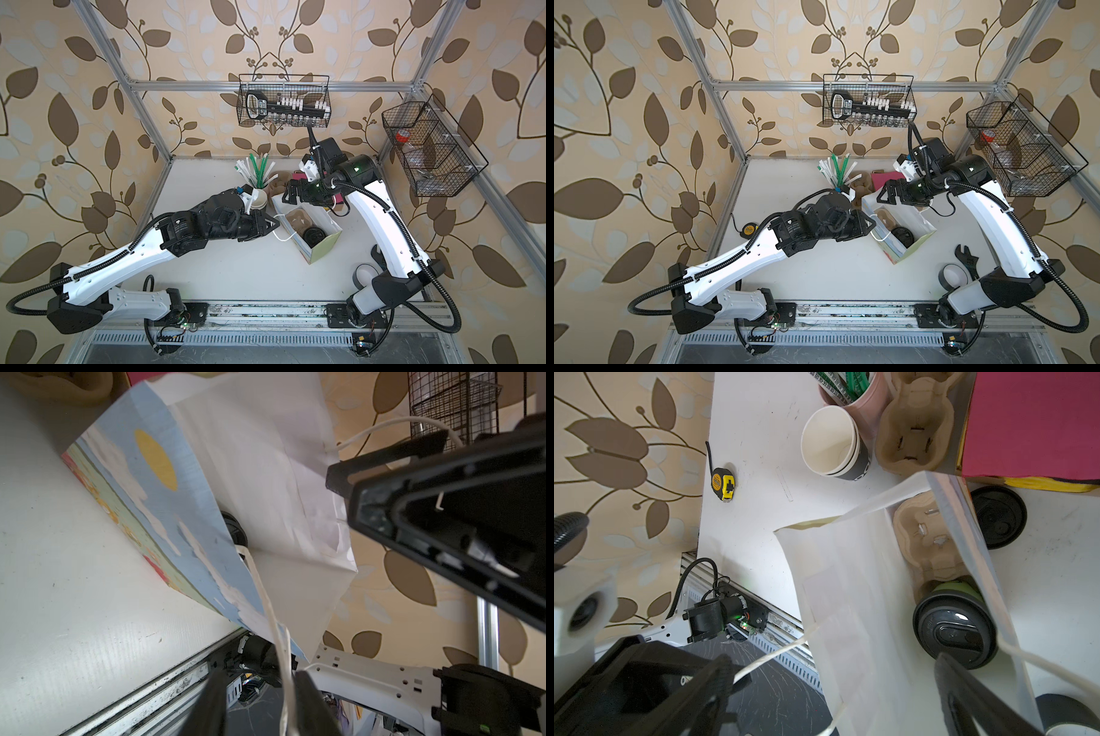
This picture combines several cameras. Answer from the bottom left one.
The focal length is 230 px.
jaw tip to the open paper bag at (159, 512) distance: 13.3 cm.
